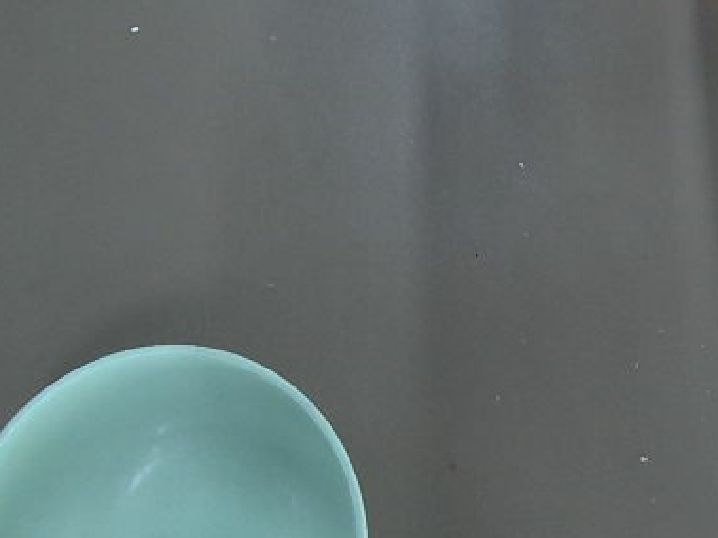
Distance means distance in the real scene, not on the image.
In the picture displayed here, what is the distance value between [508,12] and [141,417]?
0.756 ft

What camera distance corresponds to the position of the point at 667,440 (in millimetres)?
333

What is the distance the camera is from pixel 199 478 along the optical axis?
34.5 centimetres

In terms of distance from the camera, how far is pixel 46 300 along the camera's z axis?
0.376 m

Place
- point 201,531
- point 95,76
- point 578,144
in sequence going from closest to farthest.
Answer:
1. point 201,531
2. point 578,144
3. point 95,76

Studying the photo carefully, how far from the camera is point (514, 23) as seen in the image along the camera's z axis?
0.386 meters

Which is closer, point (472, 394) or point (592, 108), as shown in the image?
point (472, 394)

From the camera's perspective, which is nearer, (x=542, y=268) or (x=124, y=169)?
(x=542, y=268)

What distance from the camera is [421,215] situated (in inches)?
14.49

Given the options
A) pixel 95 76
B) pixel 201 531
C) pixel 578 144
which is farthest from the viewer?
pixel 95 76

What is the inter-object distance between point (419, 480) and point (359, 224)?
10.8 centimetres

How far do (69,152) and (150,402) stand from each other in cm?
12.8

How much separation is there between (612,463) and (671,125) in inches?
5.73

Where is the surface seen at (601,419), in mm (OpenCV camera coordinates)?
(96, 60, 338)

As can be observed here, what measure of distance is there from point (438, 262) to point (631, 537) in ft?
0.434

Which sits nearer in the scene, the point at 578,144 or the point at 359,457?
the point at 359,457

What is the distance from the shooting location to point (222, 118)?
389 millimetres

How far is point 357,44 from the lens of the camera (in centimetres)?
39.1

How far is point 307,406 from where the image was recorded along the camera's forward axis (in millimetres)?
297

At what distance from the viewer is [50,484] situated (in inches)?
12.78

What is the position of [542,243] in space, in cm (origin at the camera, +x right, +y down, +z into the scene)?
(7.6, -1.1, 35.9)

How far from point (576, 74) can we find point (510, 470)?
172 millimetres

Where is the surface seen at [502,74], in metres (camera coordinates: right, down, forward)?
(0.063, -0.085, 0.380)
